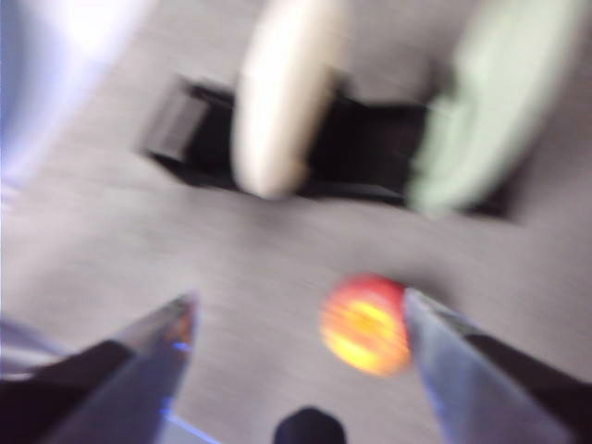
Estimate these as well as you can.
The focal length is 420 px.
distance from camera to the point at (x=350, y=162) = 17.3 inches
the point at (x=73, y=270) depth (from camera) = 22.8 inches
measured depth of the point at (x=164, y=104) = 26.3 inches
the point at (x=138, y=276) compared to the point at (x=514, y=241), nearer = The point at (x=514, y=241)
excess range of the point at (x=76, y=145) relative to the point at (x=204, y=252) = 10.2 inches
